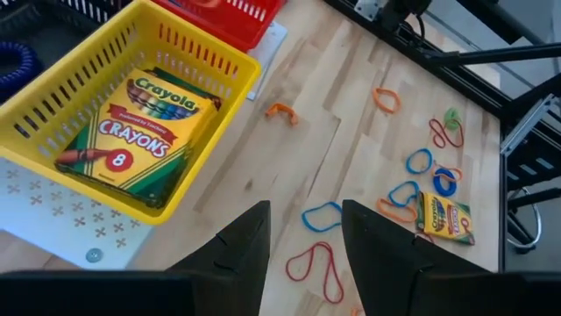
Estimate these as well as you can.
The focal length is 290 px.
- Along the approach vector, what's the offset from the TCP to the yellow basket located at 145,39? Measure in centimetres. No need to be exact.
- 17 cm
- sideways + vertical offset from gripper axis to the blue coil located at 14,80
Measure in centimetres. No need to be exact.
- left 21 cm / up 4 cm
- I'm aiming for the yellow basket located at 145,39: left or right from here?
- left
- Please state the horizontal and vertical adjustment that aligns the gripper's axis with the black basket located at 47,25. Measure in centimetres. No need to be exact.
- left 22 cm / up 8 cm
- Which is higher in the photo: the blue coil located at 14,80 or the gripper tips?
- the blue coil located at 14,80
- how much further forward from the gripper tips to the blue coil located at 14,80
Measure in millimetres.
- 121 mm
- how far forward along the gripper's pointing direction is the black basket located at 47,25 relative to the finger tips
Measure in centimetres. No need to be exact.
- 18 cm
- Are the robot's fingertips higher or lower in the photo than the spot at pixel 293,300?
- higher
